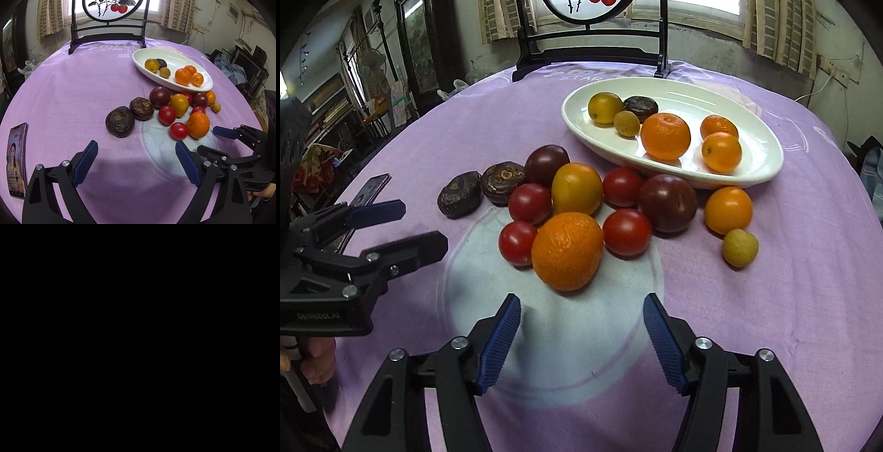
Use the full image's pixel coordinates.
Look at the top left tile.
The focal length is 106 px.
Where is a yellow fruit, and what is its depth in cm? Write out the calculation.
Location: (179, 104)
Edges: (174, 94), (185, 113)
Size in pixels = √((185 − 174)² + (113 − 94)²) = 22 px
Physical size ≈ 3.8 cm
Distance = focal length × physical size ÷ size in pixels = 106 × 3.8 ÷ 22 = 18.3 cm
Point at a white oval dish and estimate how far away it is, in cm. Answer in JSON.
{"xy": [172, 57], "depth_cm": 35.1}
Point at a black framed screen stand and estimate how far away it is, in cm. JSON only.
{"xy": [107, 34], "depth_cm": 39.1}
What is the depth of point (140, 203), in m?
0.10
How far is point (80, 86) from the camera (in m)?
0.21
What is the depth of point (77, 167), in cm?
6.5
